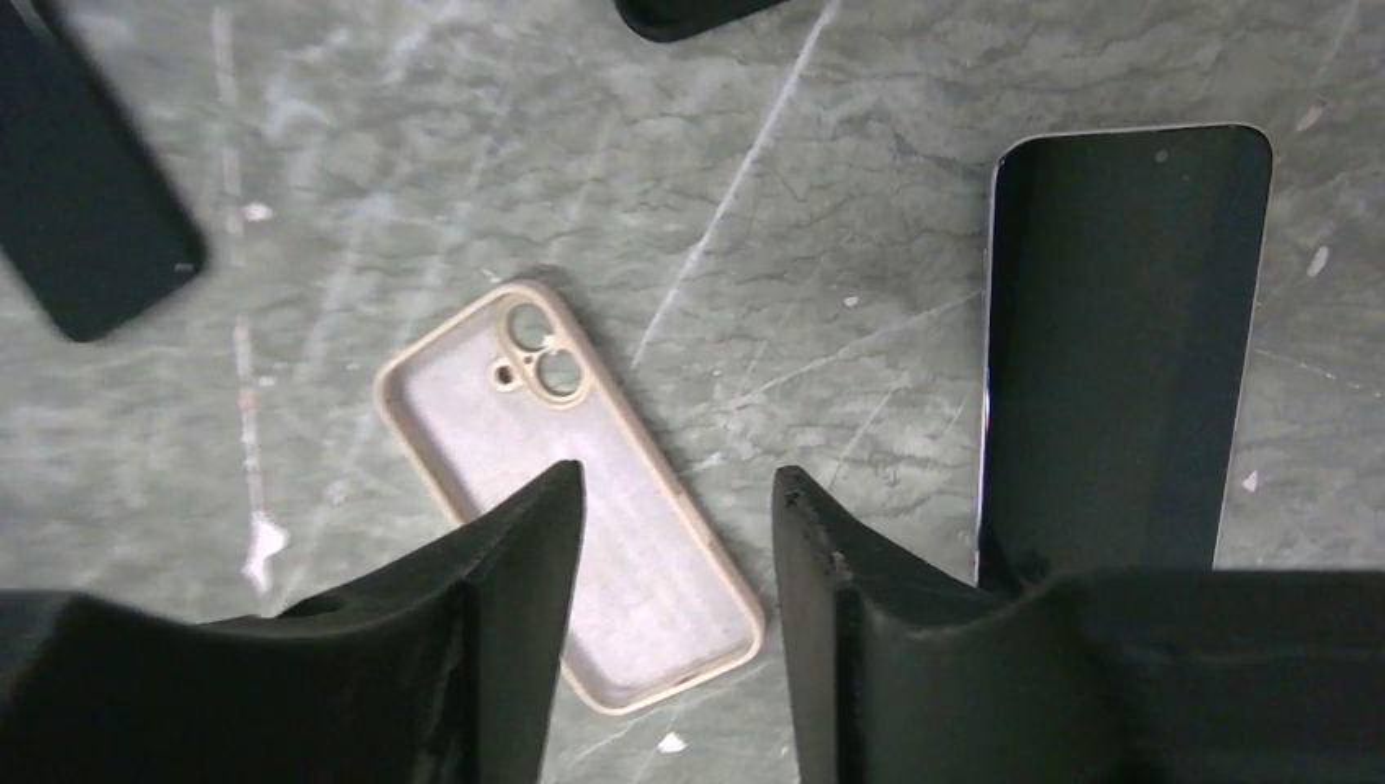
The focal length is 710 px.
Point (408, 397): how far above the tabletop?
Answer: about 0.0 in
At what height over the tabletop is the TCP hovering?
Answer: about 3.4 in
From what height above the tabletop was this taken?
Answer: about 8.8 in
